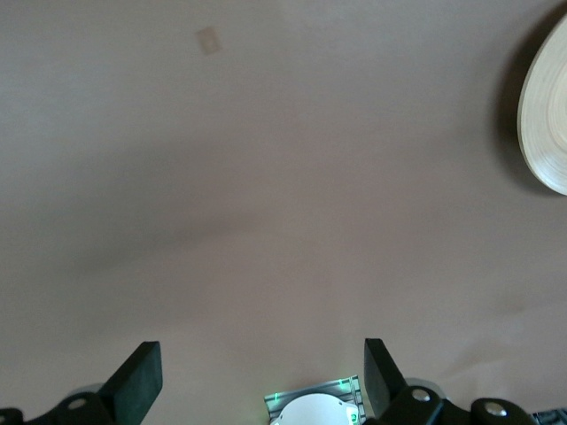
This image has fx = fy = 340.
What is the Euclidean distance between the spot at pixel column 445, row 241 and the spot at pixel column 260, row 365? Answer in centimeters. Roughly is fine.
41 cm
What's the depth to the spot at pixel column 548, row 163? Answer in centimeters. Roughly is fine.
51 cm
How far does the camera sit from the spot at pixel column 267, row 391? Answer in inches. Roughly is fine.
27 in
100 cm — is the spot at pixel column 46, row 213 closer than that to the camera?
yes
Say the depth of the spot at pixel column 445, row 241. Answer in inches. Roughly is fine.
23 in
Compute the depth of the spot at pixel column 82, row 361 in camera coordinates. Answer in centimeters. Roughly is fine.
61 cm
